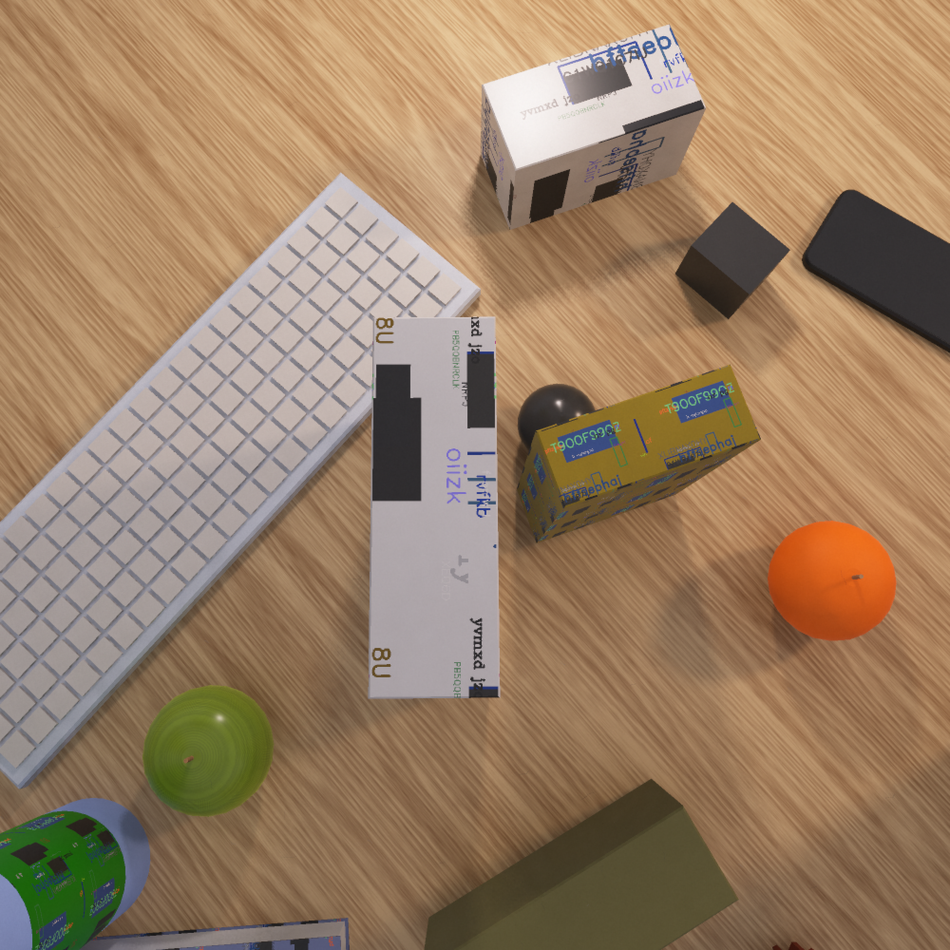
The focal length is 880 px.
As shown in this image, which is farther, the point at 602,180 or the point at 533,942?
the point at 602,180

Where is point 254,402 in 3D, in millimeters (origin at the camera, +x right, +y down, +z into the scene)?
(-147, -48, 586)

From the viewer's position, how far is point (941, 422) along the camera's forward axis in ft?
1.967

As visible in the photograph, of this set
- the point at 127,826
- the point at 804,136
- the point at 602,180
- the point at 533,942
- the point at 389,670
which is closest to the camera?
the point at 389,670

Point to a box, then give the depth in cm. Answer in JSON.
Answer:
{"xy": [433, 509], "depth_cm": 39.3}

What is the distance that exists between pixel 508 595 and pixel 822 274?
1.017 ft

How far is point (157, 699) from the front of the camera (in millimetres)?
567

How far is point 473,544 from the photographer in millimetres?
391

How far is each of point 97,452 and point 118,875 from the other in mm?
258

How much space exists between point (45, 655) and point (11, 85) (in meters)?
0.411

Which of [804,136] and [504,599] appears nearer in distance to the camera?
[504,599]

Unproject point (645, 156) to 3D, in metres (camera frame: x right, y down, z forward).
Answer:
(0.113, -0.211, 0.583)

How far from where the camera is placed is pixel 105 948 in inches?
20.64

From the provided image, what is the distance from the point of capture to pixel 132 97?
0.638m

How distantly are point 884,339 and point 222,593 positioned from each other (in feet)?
1.580

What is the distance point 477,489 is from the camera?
39.5 centimetres

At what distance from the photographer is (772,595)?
54.8 centimetres

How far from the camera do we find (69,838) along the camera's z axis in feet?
1.565
